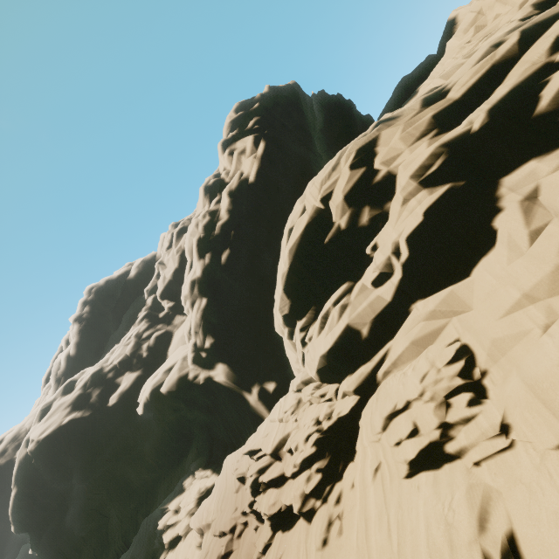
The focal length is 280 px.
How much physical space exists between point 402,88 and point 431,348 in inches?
1231

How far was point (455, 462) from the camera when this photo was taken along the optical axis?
853 cm

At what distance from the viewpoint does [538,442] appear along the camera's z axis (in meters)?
7.05

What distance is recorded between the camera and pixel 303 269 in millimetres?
17484

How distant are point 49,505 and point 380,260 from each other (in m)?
66.9

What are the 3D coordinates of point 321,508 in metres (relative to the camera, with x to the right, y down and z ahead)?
(1.72, 9.32, 11.36)

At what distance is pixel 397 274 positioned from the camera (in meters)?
12.8

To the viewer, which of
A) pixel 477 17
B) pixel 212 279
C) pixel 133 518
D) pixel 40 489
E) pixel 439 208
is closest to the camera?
pixel 439 208

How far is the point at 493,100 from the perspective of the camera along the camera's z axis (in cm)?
1030

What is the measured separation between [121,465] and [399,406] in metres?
46.0

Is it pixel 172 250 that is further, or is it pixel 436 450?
pixel 172 250

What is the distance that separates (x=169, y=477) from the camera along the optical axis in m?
36.5

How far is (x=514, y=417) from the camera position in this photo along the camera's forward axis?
7.76 m

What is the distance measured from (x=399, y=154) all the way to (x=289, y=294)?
9.97m

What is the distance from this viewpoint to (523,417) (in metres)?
7.54

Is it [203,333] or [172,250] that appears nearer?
[203,333]

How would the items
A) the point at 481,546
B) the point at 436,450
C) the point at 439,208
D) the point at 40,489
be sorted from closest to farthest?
the point at 481,546
the point at 436,450
the point at 439,208
the point at 40,489

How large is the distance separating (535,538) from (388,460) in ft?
15.1

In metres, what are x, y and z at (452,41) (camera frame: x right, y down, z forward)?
(13.54, -18.59, 21.83)

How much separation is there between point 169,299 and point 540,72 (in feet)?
184

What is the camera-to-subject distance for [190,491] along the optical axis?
1178 inches

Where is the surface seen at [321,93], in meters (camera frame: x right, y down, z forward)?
(7.86, -34.43, 51.84)

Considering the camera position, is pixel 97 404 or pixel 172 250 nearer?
pixel 97 404
